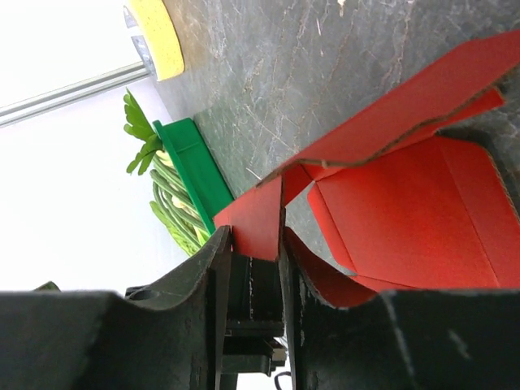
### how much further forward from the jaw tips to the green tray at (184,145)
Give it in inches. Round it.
~12in

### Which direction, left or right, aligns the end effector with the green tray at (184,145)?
left

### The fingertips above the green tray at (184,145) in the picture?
no

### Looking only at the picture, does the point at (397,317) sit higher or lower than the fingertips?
lower

